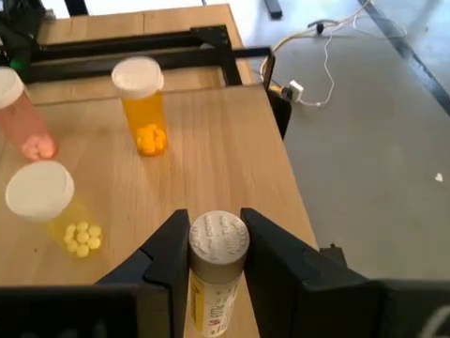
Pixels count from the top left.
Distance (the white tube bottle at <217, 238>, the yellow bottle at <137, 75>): 10.6 cm.
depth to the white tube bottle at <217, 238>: 8.7 cm.
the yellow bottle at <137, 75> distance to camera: 15.9 cm.
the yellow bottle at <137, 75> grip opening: 2.3 cm.
